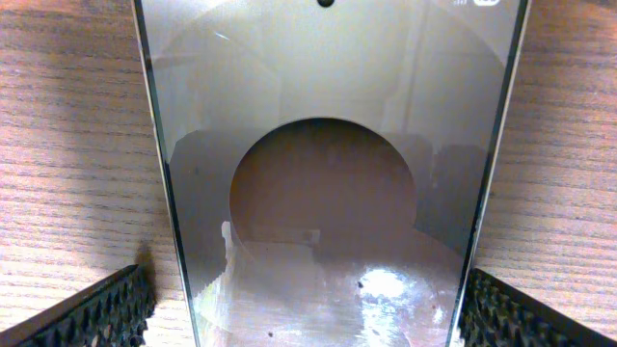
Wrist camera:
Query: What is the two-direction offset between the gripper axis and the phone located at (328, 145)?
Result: 1cm to the right, 5cm up
